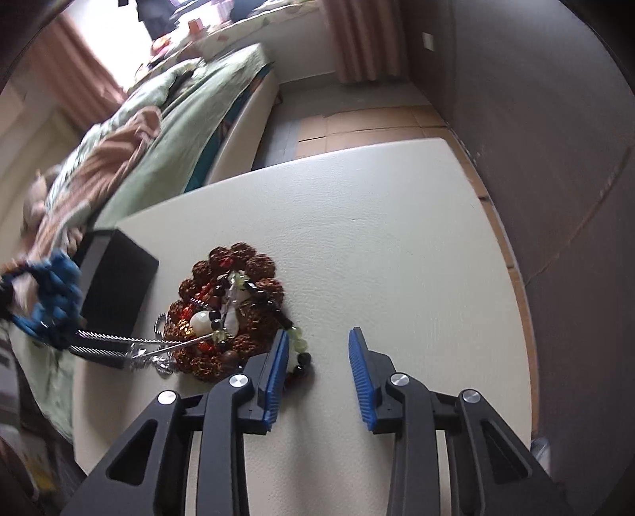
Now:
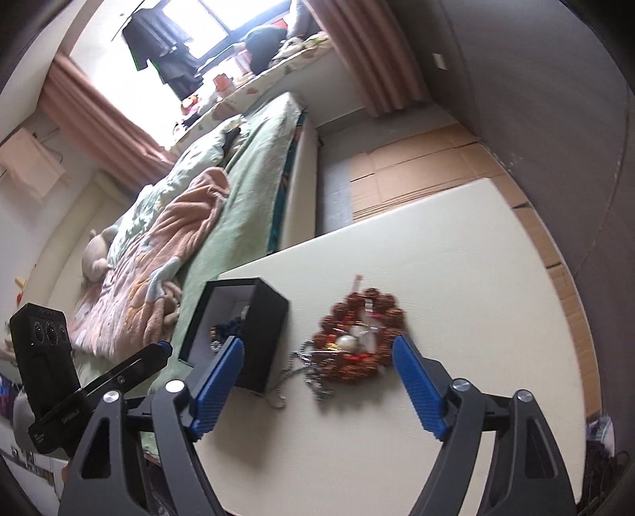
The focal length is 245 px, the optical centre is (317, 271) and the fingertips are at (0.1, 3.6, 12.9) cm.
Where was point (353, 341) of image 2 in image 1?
[205, 320]
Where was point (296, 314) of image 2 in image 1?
[165, 278]
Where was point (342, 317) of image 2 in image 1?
[204, 284]
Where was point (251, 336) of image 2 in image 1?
[98, 300]
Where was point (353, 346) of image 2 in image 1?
[203, 328]
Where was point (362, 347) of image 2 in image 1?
[219, 330]
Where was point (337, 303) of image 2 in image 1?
[197, 262]
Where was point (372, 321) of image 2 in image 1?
[239, 292]
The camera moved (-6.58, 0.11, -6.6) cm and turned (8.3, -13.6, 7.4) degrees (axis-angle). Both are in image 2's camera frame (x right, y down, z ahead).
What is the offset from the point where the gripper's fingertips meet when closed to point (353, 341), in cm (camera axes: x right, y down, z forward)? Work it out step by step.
In image 1: (205, 320)
Lens distortion: too large to triangulate
Estimated depth ≈ 21.3 cm
Right of the camera ≈ 3.2 cm
Down from the camera ≈ 6.3 cm
Offset = (right, down, depth) - fingertips = (3.2, 6.3, 21.3) - (0.1, 3.6, 12.9) = (3.1, 2.7, 8.4) cm
If I closed now, would that point be between the fingertips? no
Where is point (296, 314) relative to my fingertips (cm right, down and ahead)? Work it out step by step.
In image 1: (165, 278)
Lens distortion: too large to triangulate
Estimated depth ≈ 28.4 cm
Right of the camera = (x - centre x) * depth / focal length = (296 - 317) * 28.4 / 245 = -2.4 cm
Down from the camera = (y - centre y) * depth / focal length = (314 - 271) * 28.4 / 245 = 5.0 cm
Offset = (right, down, depth) - fingertips = (-2.4, 5.0, 28.4) - (0.1, 3.6, 12.9) = (-2.5, 1.4, 15.5) cm
If I closed now, would that point be between the fingertips? no
